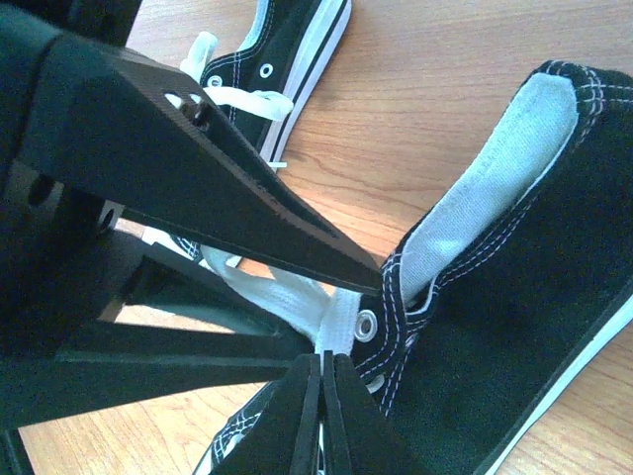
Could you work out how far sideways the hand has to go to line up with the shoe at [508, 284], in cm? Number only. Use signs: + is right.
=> 6
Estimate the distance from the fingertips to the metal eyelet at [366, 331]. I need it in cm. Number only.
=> 3
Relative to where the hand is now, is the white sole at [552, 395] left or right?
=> right
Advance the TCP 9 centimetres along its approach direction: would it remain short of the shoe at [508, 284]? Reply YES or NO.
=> NO
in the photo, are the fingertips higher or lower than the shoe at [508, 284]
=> lower
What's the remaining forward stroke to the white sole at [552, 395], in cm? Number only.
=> 2
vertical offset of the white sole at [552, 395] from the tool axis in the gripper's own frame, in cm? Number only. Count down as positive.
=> 3
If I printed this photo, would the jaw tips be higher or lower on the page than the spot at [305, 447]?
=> higher
